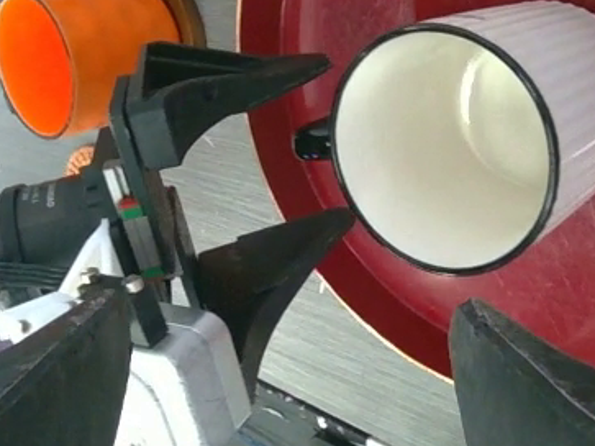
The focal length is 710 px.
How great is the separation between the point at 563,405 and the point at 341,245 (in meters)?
0.328

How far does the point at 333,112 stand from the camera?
0.269m

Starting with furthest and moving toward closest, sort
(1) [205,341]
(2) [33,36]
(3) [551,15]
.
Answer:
(2) [33,36]
(3) [551,15]
(1) [205,341]

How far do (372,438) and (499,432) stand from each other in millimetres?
367

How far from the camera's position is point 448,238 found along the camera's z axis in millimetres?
269

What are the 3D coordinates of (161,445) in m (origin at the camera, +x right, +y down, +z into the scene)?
(-0.038, 0.063, 0.199)

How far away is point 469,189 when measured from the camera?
0.954 feet

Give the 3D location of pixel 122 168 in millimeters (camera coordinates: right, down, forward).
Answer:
(-56, -17, 228)

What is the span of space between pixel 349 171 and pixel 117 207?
3.49 inches

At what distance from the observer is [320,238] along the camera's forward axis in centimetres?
33.0

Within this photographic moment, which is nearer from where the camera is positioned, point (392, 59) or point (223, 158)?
point (392, 59)

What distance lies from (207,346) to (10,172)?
568 mm

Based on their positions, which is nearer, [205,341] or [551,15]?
[205,341]

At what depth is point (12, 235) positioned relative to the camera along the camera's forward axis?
25.6 centimetres

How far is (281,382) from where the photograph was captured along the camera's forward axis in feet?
1.672

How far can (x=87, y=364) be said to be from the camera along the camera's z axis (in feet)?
0.400

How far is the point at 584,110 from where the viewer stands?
9.28 inches

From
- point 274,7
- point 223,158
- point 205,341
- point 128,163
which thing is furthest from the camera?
point 223,158

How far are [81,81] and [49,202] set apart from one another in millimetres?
154

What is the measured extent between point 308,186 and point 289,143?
27 mm

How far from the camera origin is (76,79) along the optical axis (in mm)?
391

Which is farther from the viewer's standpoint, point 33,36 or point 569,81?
point 33,36

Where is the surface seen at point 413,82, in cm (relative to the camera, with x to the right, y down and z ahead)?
(4.7, -5.6, 28.4)
